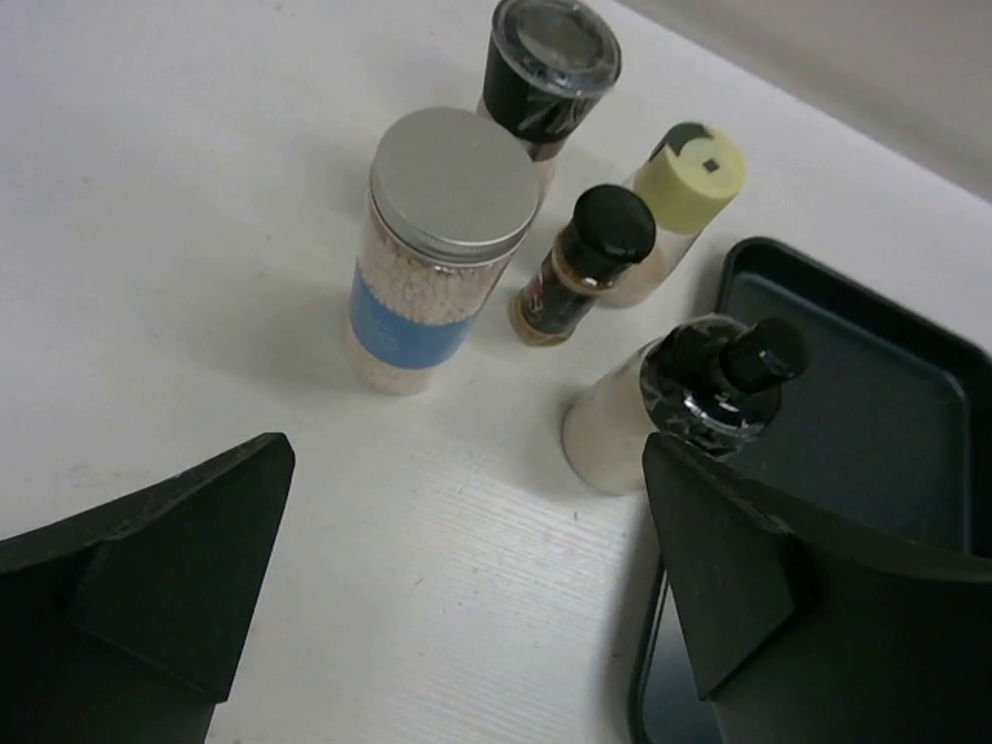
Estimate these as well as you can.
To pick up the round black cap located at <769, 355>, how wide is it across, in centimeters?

3.1 centimeters

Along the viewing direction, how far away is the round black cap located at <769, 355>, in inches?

8.7 inches

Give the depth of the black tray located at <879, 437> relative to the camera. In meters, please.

0.410 meters

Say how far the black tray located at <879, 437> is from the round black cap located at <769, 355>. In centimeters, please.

25.5 centimeters

